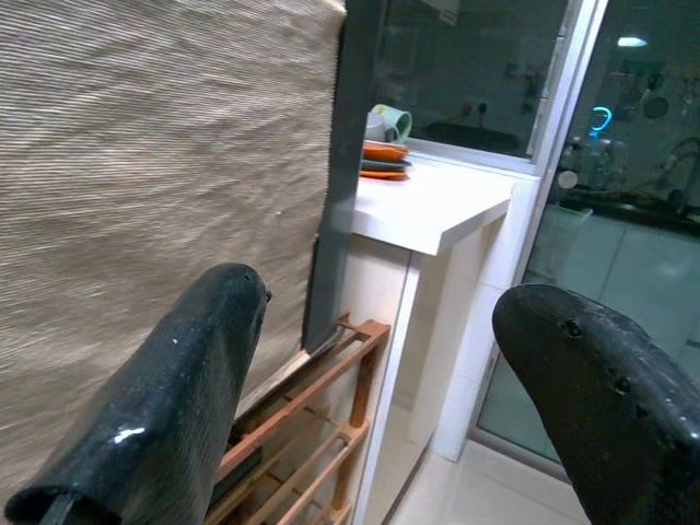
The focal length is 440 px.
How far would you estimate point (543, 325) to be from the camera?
0.269 ft

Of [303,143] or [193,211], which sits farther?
[303,143]

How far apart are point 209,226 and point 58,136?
10.4cm

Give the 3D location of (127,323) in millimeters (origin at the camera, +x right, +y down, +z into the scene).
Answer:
(-128, 37, 252)

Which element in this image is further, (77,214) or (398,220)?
(398,220)

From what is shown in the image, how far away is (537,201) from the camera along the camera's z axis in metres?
0.972

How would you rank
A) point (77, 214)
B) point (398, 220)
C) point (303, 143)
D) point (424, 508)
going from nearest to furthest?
1. point (77, 214)
2. point (303, 143)
3. point (398, 220)
4. point (424, 508)

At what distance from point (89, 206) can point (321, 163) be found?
0.672 ft

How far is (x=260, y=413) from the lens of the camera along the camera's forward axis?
42.7cm

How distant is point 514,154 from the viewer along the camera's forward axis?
39.33 inches

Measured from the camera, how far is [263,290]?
0.339ft

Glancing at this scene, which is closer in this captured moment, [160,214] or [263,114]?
[160,214]

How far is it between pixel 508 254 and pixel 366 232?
0.509m

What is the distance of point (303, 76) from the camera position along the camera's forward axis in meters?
0.333

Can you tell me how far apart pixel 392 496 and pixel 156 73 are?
889mm

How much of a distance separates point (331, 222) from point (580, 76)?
0.759 metres

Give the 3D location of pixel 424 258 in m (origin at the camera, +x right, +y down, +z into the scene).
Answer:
(0.106, -0.001, 0.598)

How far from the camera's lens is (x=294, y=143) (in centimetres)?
34.3

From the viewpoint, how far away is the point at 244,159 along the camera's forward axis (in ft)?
0.981

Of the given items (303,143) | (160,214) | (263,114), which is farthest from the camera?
(303,143)

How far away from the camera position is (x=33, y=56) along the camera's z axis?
0.598 feet

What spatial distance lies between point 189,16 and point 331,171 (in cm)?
19.9

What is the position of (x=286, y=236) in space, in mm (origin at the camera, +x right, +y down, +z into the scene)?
(-52, -19, 367)
